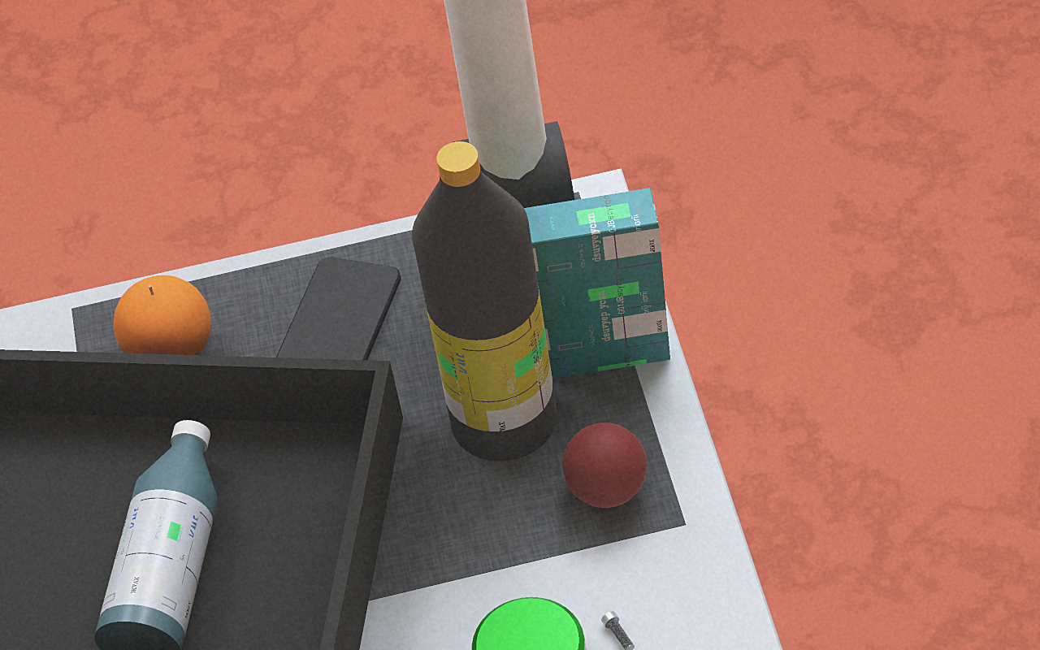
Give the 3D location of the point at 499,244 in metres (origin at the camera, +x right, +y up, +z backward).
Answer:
(-0.015, 0.059, -1.757)

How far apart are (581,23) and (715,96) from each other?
0.238 metres

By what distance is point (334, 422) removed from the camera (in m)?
1.974

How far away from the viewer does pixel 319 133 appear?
3.201 metres

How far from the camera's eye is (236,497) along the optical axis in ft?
6.354

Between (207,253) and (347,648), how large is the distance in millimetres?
1358

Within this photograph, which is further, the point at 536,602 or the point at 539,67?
the point at 539,67

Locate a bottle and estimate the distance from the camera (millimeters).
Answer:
[484,310], 1792 millimeters

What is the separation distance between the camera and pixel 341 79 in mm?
3263

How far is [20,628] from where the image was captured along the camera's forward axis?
6.158ft

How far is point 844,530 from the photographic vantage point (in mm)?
2708

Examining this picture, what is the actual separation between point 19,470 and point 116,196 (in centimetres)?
122.8

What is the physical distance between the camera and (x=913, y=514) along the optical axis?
8.898ft

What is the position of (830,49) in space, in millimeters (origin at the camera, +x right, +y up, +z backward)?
(416, 368, -3202)

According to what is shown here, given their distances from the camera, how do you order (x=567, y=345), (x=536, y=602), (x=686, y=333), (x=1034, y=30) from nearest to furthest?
1. (x=536, y=602)
2. (x=567, y=345)
3. (x=686, y=333)
4. (x=1034, y=30)

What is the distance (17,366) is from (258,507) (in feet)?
0.772

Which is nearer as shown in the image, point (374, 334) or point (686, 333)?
point (374, 334)

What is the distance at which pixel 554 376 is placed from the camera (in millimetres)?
1983
